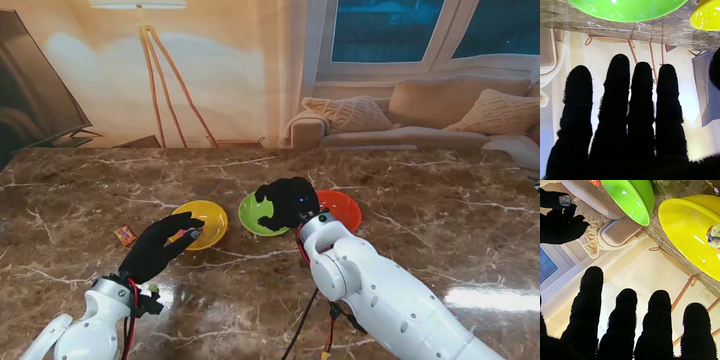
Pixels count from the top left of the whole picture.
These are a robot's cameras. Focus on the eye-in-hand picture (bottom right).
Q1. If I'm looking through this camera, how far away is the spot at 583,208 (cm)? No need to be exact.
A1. 67 centimetres

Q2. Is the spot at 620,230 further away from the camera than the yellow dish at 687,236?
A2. yes

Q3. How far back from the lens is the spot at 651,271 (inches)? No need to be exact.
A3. 24 inches

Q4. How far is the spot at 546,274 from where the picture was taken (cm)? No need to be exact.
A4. 58 centimetres

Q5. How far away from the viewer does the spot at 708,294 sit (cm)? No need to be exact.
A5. 59 centimetres

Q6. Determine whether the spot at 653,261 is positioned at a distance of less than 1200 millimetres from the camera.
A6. yes

